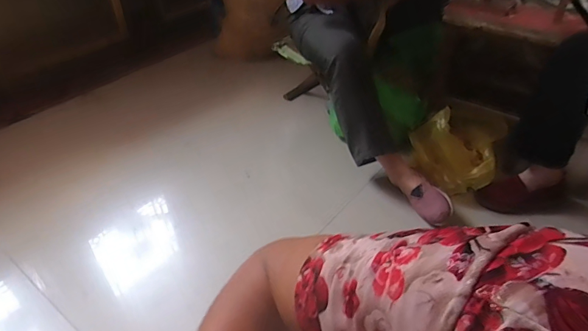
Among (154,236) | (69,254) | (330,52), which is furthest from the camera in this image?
(154,236)

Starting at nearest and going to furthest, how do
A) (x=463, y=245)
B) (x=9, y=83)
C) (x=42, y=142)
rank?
(x=463, y=245)
(x=9, y=83)
(x=42, y=142)

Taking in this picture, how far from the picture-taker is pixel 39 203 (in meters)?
2.055

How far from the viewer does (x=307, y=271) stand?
0.297 m

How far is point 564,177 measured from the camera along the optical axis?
3.785 ft

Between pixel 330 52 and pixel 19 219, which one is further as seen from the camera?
pixel 19 219

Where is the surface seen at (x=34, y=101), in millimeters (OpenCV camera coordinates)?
(-1137, -281, 1815)

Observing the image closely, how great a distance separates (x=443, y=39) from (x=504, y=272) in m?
1.404

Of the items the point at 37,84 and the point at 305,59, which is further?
the point at 37,84

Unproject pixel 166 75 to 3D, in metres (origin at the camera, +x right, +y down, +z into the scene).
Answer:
(-0.658, -0.466, 2.138)

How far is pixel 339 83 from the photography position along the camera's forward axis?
1.175 m

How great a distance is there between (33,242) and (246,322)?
221.8 centimetres

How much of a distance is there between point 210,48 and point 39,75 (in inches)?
29.51

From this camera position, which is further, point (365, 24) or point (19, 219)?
point (19, 219)

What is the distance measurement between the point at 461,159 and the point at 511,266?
3.700 feet

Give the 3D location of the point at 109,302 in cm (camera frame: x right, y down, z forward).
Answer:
(-112.4, 83.1, 252.2)

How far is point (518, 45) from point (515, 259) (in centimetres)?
120.1

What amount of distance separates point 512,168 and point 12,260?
222.6 centimetres

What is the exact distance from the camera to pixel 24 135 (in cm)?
184.7

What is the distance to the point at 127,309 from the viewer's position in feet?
8.560

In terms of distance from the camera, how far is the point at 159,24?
2022mm

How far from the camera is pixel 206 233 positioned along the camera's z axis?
267.1 cm

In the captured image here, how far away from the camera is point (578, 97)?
1.005 meters
